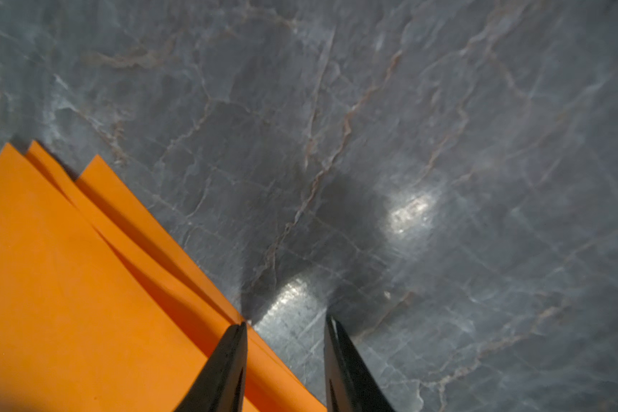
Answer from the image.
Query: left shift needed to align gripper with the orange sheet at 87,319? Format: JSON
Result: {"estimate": true}
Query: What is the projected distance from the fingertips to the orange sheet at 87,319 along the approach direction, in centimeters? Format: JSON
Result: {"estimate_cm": 2.0}
